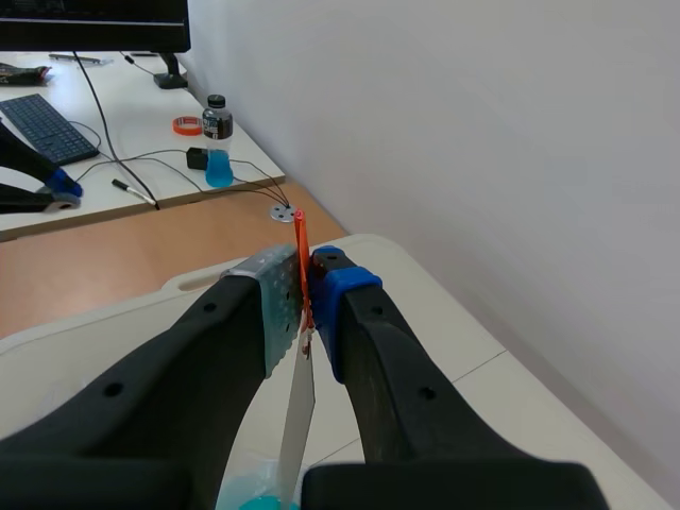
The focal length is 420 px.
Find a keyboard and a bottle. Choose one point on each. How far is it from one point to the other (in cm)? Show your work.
Keyboard: at (50, 133), depth ≈ 107.0 cm
Bottle: at (218, 122), depth ≈ 93.2 cm
Difference across the image ≈ 48.5 cm
Depth difference = 107.0 - 93.2 = 13.8 cm
Distance = sqrt(difference across the image^2 + depth difference^2) = sqrt(48.5^2 + 13.8^2) = 50.4 cm
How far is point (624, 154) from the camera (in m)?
0.49
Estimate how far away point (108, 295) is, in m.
0.75
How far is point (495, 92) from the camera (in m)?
0.60
